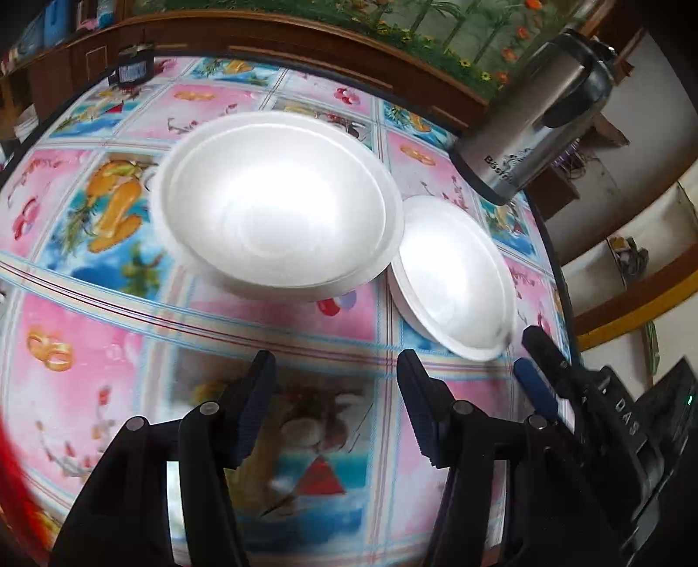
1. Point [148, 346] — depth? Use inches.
5.0 inches
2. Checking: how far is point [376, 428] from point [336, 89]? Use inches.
16.2 inches
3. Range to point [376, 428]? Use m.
0.153 meters
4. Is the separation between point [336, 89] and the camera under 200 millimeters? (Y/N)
N
